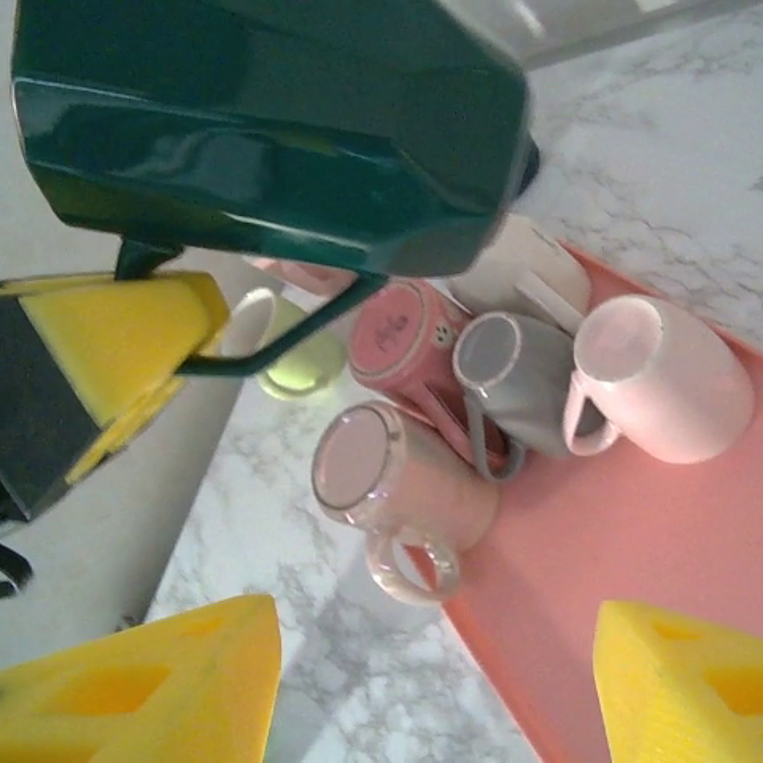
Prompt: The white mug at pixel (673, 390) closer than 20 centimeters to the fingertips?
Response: no

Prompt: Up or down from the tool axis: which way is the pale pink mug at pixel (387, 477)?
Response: down

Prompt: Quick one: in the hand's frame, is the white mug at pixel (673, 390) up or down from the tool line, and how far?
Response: 6.6 centimeters down

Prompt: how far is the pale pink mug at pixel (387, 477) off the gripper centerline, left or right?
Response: 3.2 centimeters left

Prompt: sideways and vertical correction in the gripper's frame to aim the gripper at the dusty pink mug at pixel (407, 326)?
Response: 2.2 centimeters left, 7.0 centimeters down

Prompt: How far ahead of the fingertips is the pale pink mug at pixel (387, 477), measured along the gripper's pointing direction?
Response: about 26.0 centimeters

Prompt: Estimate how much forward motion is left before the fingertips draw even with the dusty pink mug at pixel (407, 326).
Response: about 33.8 centimeters

